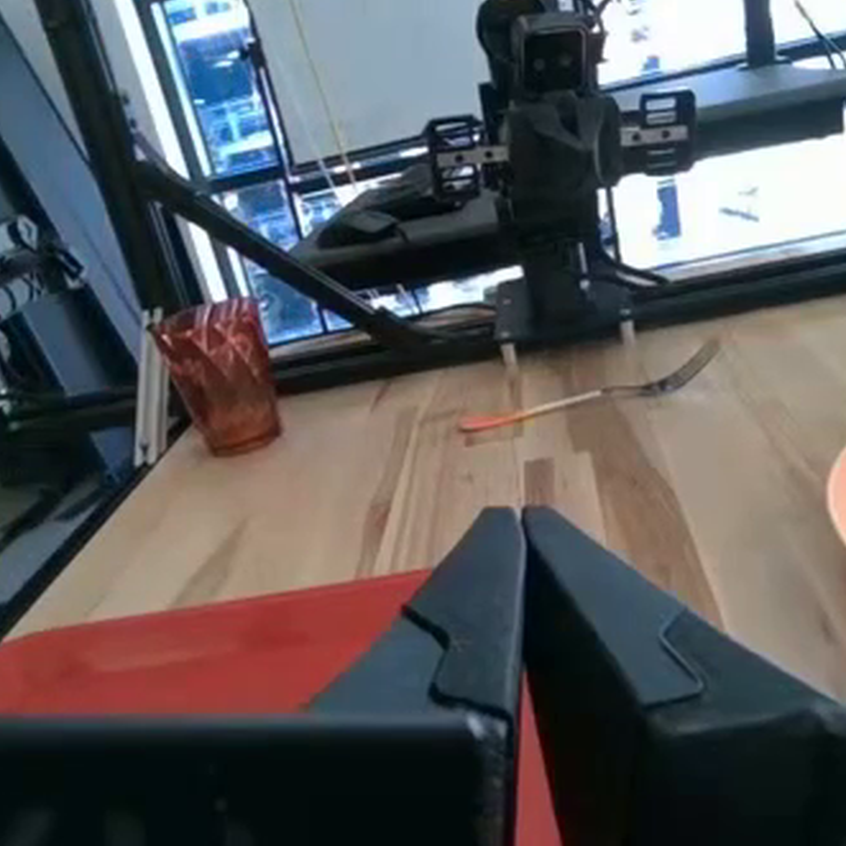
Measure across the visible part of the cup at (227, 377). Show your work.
True size ≈ 7.7 cm
Edge pixels: (177, 390), (269, 367)
Size in pixels = √((269 − 177)² + (390 − 367)²) = 95 px
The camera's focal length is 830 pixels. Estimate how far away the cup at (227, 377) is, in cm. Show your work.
Distance from the camera = focal length × true size / size in pixels = 830 × 7.7 / 95 = 67.3 cm
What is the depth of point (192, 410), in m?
0.691
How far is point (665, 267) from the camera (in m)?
0.857
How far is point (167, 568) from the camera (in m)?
0.533
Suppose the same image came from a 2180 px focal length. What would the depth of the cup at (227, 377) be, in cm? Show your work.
Distance from the camera = focal length × true size / size in pixels = 2180 × 7.7 / 95 = 176.7 cm
